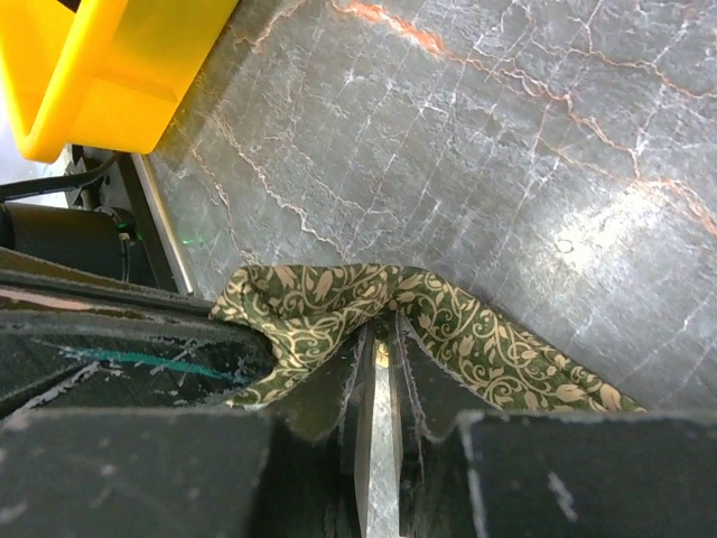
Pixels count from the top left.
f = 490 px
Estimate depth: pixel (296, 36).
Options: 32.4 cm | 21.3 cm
21.3 cm

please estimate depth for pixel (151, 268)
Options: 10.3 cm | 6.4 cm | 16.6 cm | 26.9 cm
26.9 cm

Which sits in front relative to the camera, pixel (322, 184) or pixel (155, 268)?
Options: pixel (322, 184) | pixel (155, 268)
pixel (322, 184)

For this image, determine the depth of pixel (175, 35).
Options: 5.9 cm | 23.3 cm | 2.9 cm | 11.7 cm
23.3 cm

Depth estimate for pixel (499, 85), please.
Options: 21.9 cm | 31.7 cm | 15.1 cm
15.1 cm

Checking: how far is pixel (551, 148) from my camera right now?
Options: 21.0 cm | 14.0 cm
14.0 cm

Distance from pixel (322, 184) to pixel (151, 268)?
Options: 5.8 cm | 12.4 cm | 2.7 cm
12.4 cm

